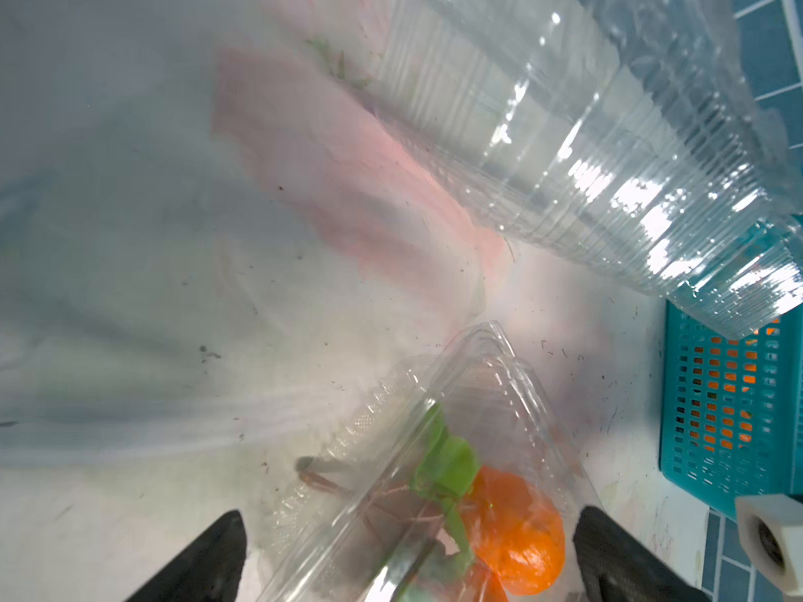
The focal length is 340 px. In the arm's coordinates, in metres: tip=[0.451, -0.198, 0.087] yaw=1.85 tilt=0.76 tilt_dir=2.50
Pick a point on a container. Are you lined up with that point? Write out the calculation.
Container: pixel (745, 391)
Spot straight below the gripper: (317, 434)
Gap right in the picture ≈ 0.394 m
Gap up in the picture ≈ -0.025 m (measured parallel to the ground, though from here the point appears above the landing spot)
Picture right, in the arm's axes = (cos(yaw), sin(yaw)) = (cos(1.85), sin(1.85)) = (-0.276, 0.961)
Picture up, in the arm's axes = (-sin(yaw), cos(yaw)) = (-0.961, -0.276)
Move = gap right × picture right + gap up × picture up = 0.394 × (-0.276, 0.961) + (-0.025) × (-0.961, -0.276) = (-0.085, 0.386) m
New position = tip + move = (0.451, -0.198) + (-0.085, 0.386) = (0.366, 0.188) m
Length of the move = √((-0.085)² + 0.386²) = 0.395 m
Lined up (within 0.02 m)? 0.395 ≥ 0.02, so no
